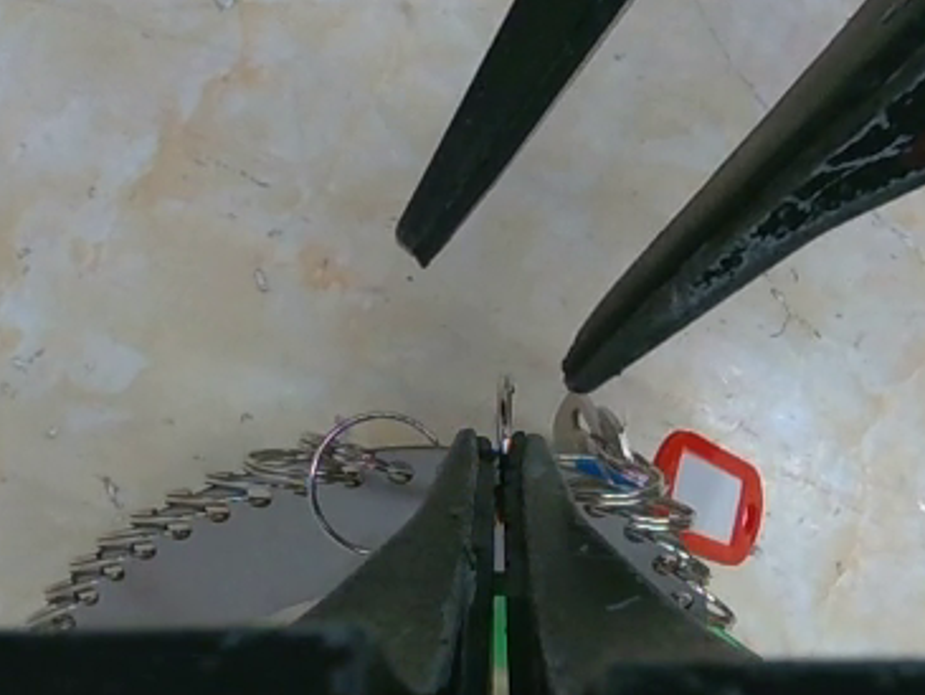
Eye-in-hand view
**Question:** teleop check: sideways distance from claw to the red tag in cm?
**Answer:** About 4.9 centimeters to the right.

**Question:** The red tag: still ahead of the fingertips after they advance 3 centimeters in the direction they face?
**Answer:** Yes

